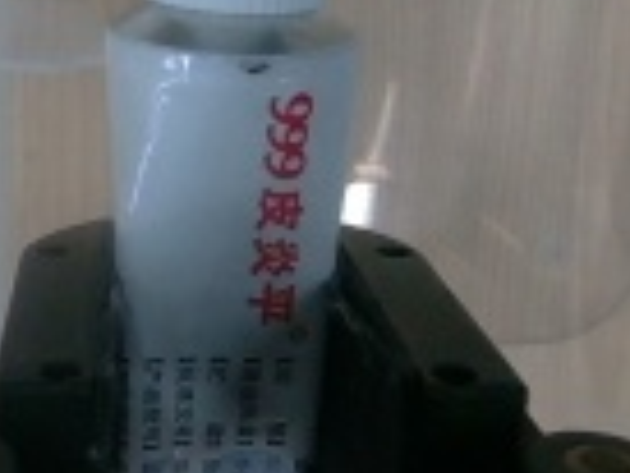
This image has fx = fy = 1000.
> How far off is the white ointment tube at 223,176 from whoever took this picture?
8.6 cm.
> How far off is pixel 462,140 from whoever took this picture?
27.2 cm.
> How far off is pixel 383,296 from whoever took this picture?
9.3 cm.
